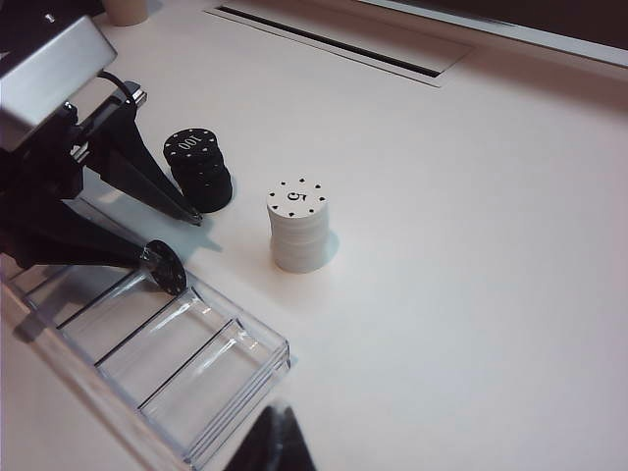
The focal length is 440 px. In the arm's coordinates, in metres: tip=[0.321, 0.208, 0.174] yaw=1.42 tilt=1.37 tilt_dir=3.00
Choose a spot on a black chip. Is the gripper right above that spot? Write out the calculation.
Black chip: pixel (166, 268)
Going straight down, the gripper lands: below the image
Gap right in the image: about -0.095 m
Gap up in the image: about 0.145 m
Image right, in the arm's axes = (cos(yaw), sin(yaw)) = (cos(1.42), sin(1.42)) = (0.150, 0.989)
Image up, in the arm's axes = (-sin(yaw), cos(yaw)) = (-0.989, 0.150)
Move = gap right * image right + gap up * image up = -0.095 * (0.150, 0.989) + 0.145 * (-0.989, 0.150) = (-0.158, -0.072) m
New position = tip + move = (0.321, 0.208) + (-0.158, -0.072) = (0.163, 0.136) m
Length of the move = sqrt((-0.158)^2 + (-0.072)^2) = 0.174 m
Lined up (within 0.02 m)? 0.174 >= 0.02, so no
